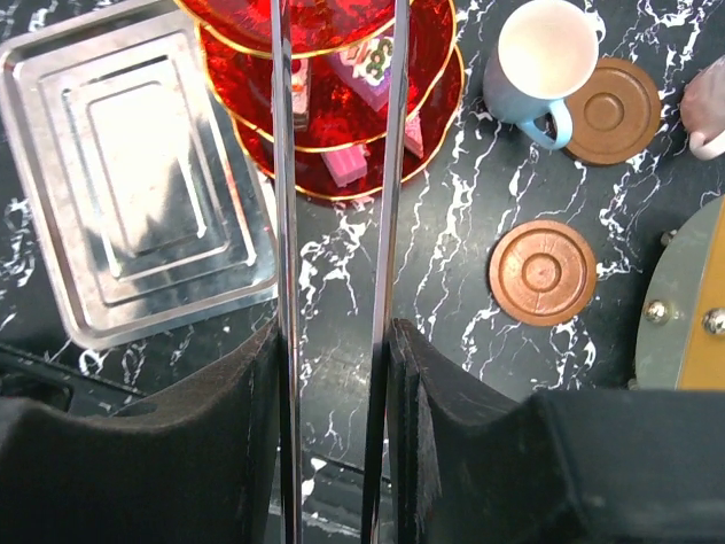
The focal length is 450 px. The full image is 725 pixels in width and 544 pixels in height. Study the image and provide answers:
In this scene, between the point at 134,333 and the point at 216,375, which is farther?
the point at 134,333

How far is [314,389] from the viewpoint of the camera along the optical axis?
18.97 inches

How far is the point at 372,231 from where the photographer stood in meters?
0.48

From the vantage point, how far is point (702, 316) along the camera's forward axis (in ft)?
1.19

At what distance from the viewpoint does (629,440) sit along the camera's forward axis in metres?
0.03

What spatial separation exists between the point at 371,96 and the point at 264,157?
0.15 meters

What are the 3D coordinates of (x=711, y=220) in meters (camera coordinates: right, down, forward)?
(0.296, -0.043, 0.378)

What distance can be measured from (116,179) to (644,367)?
57.3 cm

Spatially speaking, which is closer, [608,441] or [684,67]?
[608,441]

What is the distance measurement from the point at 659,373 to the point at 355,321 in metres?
0.29

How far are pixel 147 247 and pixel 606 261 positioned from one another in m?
0.49

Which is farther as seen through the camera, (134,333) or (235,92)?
(134,333)

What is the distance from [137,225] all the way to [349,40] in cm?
35.0

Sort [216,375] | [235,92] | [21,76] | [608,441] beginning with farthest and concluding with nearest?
[21,76]
[235,92]
[216,375]
[608,441]

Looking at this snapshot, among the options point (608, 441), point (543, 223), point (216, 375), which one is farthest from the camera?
point (543, 223)

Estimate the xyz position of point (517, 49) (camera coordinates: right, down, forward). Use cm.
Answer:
(13.4, -19.1, 38.6)

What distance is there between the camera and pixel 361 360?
0.48 m

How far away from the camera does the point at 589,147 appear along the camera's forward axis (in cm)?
46.0

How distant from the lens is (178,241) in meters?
0.49

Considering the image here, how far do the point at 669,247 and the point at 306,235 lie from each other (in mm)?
358

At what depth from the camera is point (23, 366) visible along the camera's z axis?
0.49 meters

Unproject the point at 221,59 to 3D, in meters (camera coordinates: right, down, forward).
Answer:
(-0.107, -0.162, 0.342)

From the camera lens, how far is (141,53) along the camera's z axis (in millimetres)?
487
